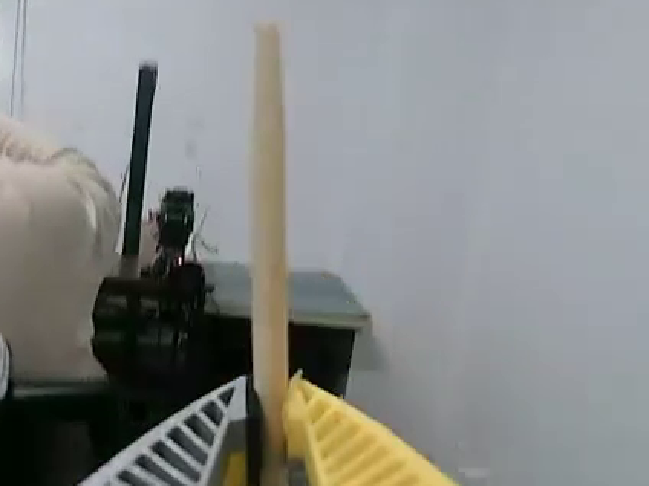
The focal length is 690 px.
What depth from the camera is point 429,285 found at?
5.451 ft

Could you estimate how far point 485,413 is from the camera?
1518 millimetres

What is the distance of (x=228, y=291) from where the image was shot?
4.896 ft

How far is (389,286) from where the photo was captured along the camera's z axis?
1672 mm

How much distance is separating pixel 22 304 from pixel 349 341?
3.657 feet

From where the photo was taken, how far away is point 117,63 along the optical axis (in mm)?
1672

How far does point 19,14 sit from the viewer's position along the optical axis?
163.8 centimetres

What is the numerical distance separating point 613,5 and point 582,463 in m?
0.767

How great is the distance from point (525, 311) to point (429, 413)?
1.445 ft

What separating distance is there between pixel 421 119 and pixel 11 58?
0.980 metres

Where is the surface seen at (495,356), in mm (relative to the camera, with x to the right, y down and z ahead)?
(364, 244, 1493)

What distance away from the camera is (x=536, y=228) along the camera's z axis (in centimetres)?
137.1

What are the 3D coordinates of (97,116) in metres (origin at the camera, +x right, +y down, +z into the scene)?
(-0.550, -0.305, 1.683)

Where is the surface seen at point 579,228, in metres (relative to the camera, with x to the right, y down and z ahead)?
(0.443, -0.025, 1.233)

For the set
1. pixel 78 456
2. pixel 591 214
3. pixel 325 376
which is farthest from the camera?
pixel 325 376

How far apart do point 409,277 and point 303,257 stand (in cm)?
26.4

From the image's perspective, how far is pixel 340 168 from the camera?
1697 mm

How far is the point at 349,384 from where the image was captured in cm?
170.7

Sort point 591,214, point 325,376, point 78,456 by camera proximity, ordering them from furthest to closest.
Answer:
point 325,376, point 591,214, point 78,456

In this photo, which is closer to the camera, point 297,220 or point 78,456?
point 78,456

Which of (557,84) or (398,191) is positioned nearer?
(557,84)

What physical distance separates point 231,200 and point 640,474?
1.061 m

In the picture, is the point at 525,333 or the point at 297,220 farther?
the point at 297,220
